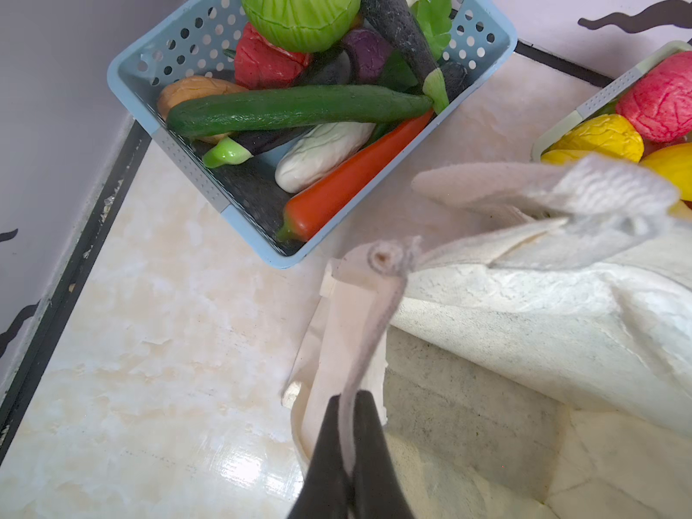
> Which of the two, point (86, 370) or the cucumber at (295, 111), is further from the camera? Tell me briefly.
That would be point (86, 370).
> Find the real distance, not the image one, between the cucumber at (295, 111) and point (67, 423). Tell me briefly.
I get 13 inches.
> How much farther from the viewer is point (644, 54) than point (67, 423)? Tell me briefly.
Around 3 inches, I think.
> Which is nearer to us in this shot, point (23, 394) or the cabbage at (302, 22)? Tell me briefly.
I'd say the cabbage at (302, 22).
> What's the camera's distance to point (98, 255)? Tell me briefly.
Point (98, 255) sits about 11 inches away.
